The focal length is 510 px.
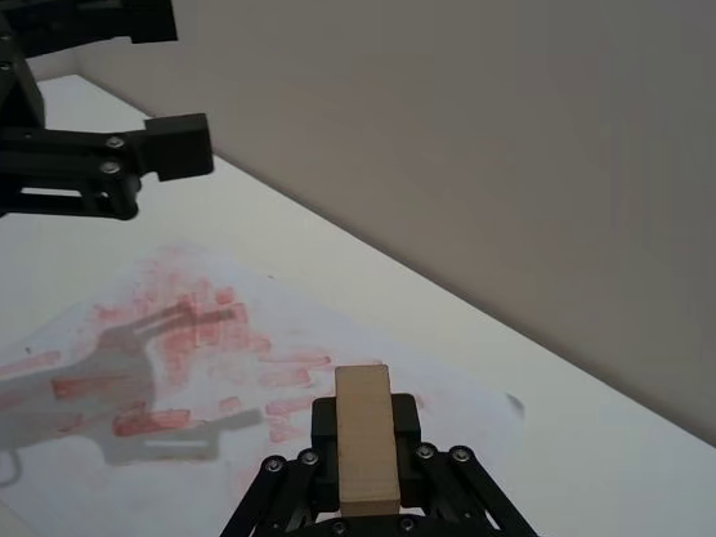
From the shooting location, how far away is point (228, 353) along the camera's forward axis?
324 millimetres

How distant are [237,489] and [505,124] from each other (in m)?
0.253

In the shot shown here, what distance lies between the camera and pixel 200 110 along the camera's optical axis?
1.597 feet

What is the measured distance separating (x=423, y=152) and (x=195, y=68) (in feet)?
0.803

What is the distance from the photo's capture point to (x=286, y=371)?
0.320 m

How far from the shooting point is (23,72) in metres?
0.157

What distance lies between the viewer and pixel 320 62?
1.211ft

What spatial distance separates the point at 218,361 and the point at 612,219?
249mm

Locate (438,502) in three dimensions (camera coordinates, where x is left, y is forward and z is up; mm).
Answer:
(-21, 133, -62)

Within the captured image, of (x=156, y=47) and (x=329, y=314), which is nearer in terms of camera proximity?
(x=329, y=314)

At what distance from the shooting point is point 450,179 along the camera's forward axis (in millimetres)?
346

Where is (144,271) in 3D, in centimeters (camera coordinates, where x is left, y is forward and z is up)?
(15.6, 36.9, -0.2)

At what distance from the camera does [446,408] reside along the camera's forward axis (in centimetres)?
31.4

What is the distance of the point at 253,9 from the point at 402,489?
0.366 metres

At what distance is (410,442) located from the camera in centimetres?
14.9

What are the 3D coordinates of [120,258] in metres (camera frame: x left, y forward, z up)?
(0.178, 0.376, 0.008)

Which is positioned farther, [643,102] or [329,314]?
[329,314]

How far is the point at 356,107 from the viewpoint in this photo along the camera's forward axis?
36.8 centimetres

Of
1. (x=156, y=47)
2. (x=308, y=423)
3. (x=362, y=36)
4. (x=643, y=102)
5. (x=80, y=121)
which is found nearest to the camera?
(x=643, y=102)

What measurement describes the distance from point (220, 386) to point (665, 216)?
0.874 ft

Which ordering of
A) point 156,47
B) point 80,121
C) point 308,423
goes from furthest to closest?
1. point 80,121
2. point 156,47
3. point 308,423

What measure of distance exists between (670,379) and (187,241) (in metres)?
0.351

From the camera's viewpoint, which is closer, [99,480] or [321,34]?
[99,480]
